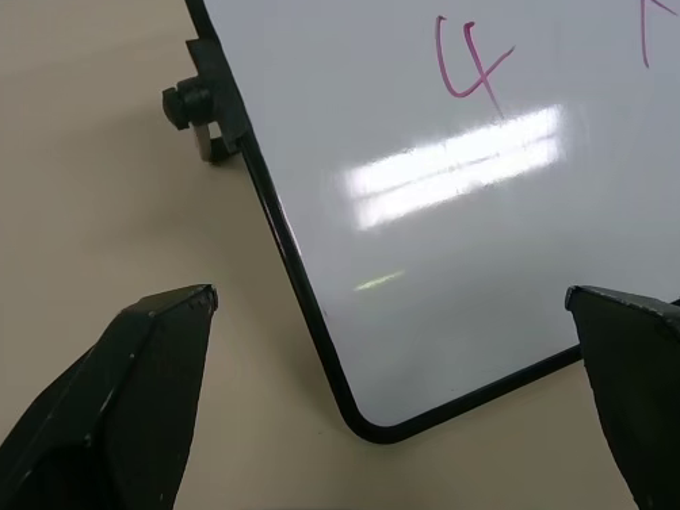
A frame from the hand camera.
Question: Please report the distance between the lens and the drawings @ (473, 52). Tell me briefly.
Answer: Estimated at 17.1 centimetres.

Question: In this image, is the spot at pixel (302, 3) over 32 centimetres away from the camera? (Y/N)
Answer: N

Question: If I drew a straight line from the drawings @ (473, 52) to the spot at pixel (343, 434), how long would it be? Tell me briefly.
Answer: Best guess: 12.8 centimetres.

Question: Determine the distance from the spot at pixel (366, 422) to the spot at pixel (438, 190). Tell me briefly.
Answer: Close to 7.3 centimetres.

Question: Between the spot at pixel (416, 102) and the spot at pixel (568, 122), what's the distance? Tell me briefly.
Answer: My estimate is 5.1 centimetres.

